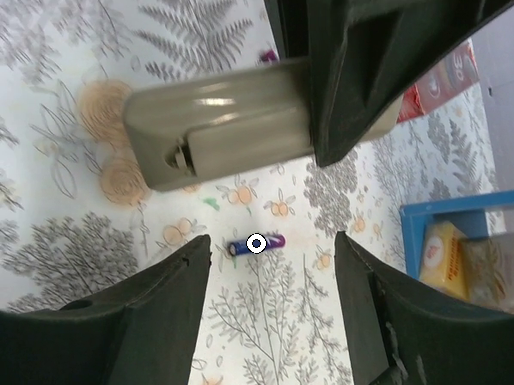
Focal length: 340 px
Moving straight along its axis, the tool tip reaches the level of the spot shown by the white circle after 4.6 centimeters.
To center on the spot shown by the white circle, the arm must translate left.
